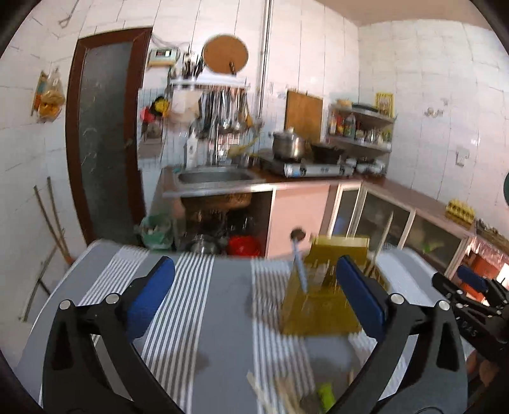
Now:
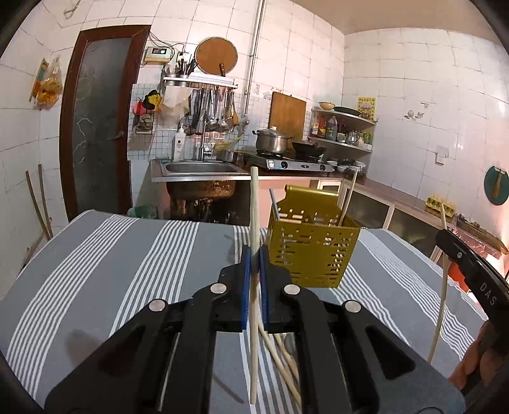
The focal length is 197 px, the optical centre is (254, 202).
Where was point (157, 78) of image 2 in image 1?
[164, 82]
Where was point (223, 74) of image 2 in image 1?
[234, 73]
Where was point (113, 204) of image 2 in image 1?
[126, 213]
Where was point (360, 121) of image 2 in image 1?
[378, 119]
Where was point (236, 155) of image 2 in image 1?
[252, 160]
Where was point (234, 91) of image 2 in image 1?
[246, 92]
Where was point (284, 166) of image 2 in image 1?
[303, 171]
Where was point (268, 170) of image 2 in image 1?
[286, 177]
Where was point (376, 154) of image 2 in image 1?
[395, 153]
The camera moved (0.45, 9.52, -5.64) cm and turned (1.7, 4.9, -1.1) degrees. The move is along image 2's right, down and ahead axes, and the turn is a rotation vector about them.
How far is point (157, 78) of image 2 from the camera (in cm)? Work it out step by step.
Same point in image 1: (164, 82)
Lens distortion: too large to triangulate
Depth: about 113.3 cm
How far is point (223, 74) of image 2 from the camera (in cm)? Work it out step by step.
Same point in image 1: (234, 73)
Lens distortion: too large to triangulate
Depth: about 135.6 cm
